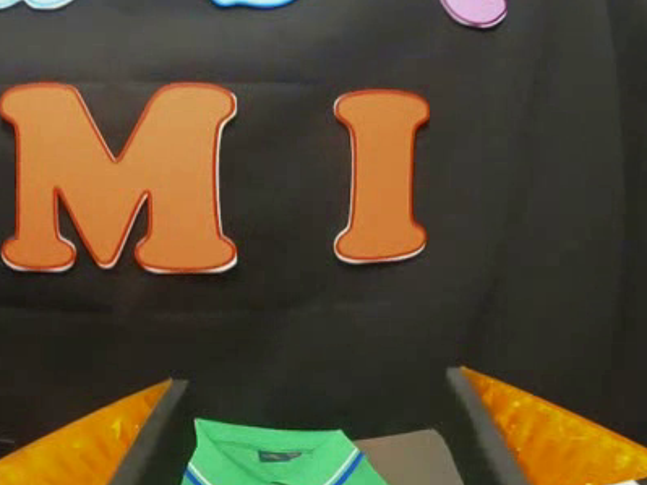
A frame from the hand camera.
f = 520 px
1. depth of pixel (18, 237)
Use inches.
26.1 inches.
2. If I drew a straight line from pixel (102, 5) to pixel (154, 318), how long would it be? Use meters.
0.539 meters.
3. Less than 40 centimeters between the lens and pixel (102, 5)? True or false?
False.
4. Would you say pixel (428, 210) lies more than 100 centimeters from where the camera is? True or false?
False.
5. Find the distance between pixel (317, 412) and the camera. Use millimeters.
827 millimeters.
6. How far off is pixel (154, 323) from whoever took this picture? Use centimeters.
73.8 centimeters.
